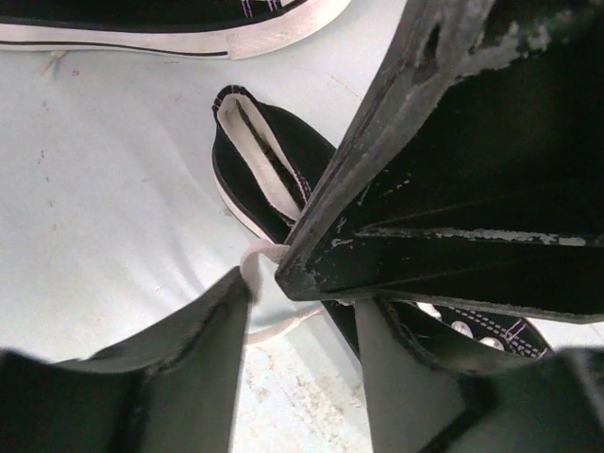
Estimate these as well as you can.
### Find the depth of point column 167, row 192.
about 24.2 centimeters

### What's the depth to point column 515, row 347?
about 19.2 centimeters

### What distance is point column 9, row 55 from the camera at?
about 25.7 centimeters

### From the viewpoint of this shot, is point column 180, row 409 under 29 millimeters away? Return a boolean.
false

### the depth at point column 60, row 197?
about 23.9 centimeters

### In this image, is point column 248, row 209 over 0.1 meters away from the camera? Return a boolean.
true

